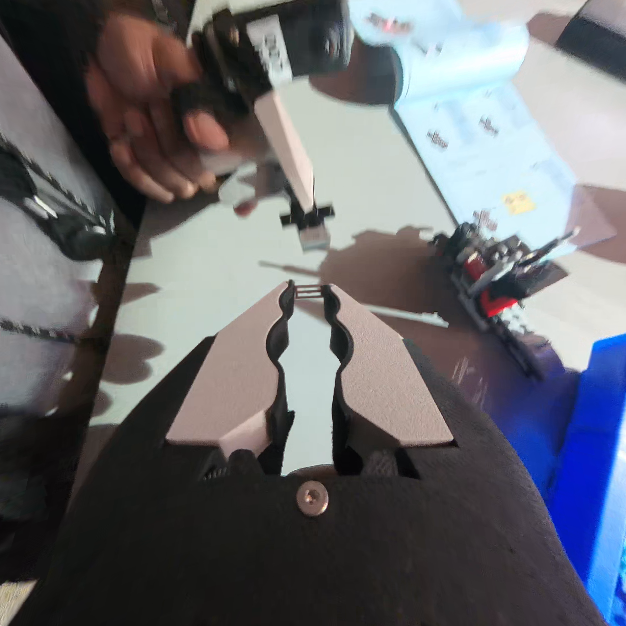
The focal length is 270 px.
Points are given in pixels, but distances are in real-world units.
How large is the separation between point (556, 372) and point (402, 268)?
0.126 meters

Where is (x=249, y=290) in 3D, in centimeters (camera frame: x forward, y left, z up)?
(21.7, 5.1, 1.8)

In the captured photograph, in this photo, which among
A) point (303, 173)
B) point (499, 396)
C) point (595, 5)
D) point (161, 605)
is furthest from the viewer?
point (595, 5)

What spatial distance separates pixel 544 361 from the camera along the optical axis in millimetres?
186

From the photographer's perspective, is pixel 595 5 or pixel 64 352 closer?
pixel 64 352

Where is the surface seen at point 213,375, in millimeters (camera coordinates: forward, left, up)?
(80, 29, -18)

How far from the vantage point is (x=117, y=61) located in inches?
6.52

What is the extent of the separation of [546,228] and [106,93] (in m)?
0.354

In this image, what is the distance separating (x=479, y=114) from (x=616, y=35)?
17.5 centimetres

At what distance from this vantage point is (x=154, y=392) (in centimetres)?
7.5

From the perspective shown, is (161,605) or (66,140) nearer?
(161,605)

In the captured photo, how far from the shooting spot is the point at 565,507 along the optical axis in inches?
5.75

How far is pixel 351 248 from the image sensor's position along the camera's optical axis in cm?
23.0

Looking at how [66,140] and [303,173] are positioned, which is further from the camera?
[66,140]

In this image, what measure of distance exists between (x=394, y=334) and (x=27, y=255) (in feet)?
0.787

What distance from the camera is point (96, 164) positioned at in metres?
0.232

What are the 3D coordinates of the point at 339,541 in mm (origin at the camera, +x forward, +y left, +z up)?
(46, -5, -38)

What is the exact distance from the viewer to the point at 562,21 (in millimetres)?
317

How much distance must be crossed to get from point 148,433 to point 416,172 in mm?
282

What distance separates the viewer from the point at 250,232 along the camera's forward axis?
233 mm

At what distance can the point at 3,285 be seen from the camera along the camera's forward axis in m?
0.169

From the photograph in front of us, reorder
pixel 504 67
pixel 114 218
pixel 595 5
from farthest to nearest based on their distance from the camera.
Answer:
pixel 595 5 → pixel 504 67 → pixel 114 218

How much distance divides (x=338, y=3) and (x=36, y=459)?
37.4 cm
